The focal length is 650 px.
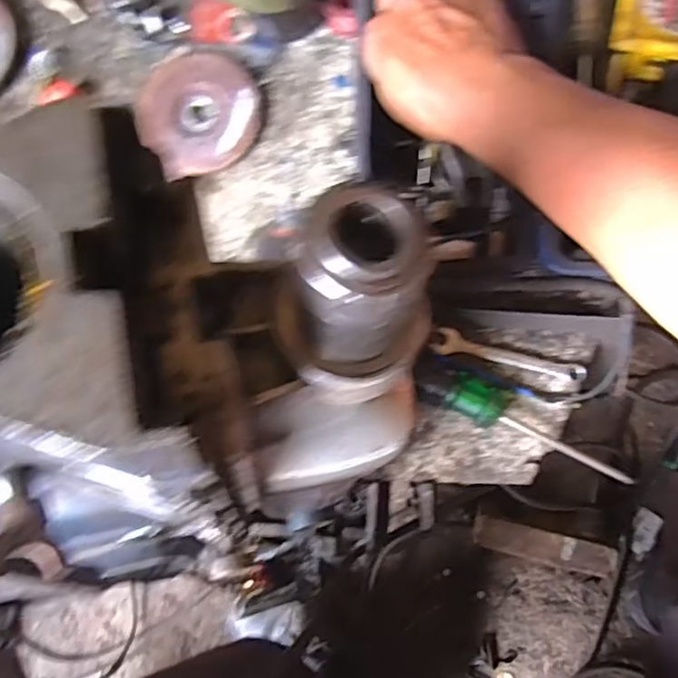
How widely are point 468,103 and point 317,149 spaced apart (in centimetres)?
17.9

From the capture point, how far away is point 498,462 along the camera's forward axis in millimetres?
465

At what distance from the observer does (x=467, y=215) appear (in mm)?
448

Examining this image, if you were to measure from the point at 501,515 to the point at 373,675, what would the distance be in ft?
0.844

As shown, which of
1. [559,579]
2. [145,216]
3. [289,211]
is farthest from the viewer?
[559,579]

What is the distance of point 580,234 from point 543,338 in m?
0.157

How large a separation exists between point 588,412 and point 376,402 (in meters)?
0.533

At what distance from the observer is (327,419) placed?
274 mm

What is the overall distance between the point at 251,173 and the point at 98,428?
1.313 feet

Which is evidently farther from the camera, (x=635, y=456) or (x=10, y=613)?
(x=10, y=613)

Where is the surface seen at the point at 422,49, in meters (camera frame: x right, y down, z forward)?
(0.050, -0.166, 0.375)

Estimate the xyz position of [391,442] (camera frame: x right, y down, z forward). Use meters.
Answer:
(0.024, 0.045, 0.282)

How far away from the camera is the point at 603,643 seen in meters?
0.708

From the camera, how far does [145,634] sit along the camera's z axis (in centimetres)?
80.5

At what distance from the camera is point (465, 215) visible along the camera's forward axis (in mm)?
449

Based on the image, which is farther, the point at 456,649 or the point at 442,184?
the point at 456,649

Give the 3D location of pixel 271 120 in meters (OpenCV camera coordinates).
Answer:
(-0.048, -0.168, 0.519)

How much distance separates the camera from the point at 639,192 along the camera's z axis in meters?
0.284

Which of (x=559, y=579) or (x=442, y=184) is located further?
(x=559, y=579)

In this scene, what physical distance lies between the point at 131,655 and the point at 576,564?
53.5cm

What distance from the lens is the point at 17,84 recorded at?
555 millimetres

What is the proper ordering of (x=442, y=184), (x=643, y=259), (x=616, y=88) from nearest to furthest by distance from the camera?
(x=643, y=259), (x=616, y=88), (x=442, y=184)

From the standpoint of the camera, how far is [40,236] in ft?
0.542
